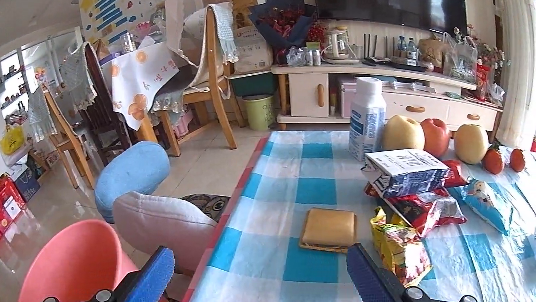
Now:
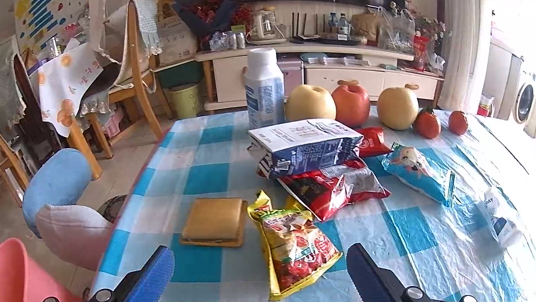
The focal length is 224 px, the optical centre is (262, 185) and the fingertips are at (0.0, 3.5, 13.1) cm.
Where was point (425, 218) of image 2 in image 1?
[490, 243]
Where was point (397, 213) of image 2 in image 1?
[470, 237]
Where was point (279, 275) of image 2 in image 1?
[398, 276]
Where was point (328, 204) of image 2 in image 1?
[425, 224]
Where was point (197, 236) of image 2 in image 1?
[318, 241]
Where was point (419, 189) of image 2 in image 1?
[486, 219]
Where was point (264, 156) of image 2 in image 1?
[378, 178]
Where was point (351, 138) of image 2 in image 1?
[441, 170]
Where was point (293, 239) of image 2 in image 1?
[407, 249]
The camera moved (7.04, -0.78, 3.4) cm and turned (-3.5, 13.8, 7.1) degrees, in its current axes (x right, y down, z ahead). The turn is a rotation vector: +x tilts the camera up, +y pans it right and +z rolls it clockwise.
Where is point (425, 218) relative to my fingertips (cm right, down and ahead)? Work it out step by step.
Match in image 1: (490, 243)
Lens distortion: too large to triangulate
Depth by eye ≈ 20.3 cm
Right of the camera ≈ 18.6 cm
Down from the camera ≈ 3.7 cm
Offset = (right, down, depth) - fingertips = (18.6, 3.7, 20.3) - (0.0, 3.5, 13.1) = (18.6, 0.2, 7.2) cm
Between the fingers? no
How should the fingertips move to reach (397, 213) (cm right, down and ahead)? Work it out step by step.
Match in image 1: (470, 237)
Lens distortion: too large to triangulate
Depth by eye ≈ 21.4 cm
Right of the camera ≈ 14.9 cm
Down from the camera ≈ 3.0 cm
Offset = (right, down, depth) - fingertips = (14.9, 3.0, 21.4) - (0.0, 3.5, 13.1) = (14.9, -0.5, 8.3) cm
Between the fingers? no
